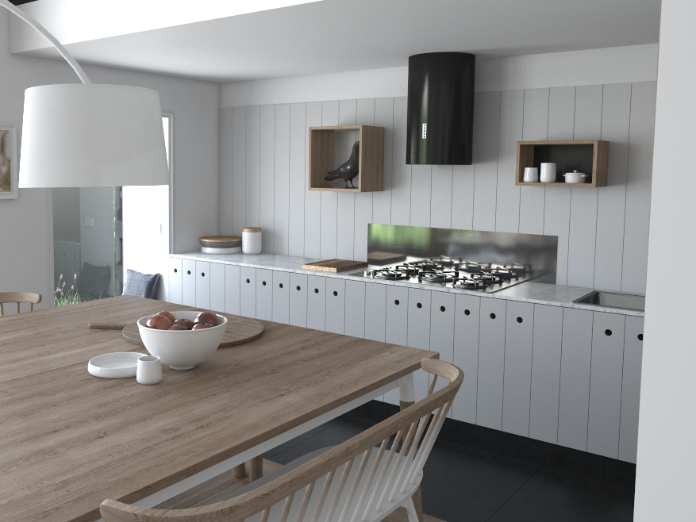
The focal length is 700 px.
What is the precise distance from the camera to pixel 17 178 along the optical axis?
4.33 m

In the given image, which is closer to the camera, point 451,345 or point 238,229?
point 451,345

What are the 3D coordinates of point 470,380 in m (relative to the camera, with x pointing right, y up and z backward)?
(0.70, -0.69, -4.17)

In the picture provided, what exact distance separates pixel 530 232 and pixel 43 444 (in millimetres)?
3379

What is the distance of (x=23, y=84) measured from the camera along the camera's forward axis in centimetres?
430

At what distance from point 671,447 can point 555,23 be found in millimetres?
3133

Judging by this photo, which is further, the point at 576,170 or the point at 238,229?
the point at 238,229

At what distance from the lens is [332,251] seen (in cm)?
530

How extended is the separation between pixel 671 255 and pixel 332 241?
468cm

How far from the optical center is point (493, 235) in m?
4.60

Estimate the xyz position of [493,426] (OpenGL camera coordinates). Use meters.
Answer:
(0.82, -0.94, -4.12)

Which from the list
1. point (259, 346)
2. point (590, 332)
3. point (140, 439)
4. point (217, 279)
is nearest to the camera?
point (140, 439)

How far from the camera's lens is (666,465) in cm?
65

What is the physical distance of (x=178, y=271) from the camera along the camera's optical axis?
5447 mm

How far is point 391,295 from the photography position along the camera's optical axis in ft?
14.4

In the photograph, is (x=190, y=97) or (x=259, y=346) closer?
(x=259, y=346)

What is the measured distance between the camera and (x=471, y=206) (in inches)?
183

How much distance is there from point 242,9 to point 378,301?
205 centimetres

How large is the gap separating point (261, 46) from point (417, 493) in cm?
258

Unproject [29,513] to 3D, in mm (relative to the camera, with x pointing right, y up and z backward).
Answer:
(-646, -515, -1406)

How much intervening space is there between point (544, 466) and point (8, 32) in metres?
4.08

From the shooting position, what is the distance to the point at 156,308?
135 inches

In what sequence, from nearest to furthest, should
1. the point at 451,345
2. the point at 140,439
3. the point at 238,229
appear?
the point at 140,439
the point at 451,345
the point at 238,229
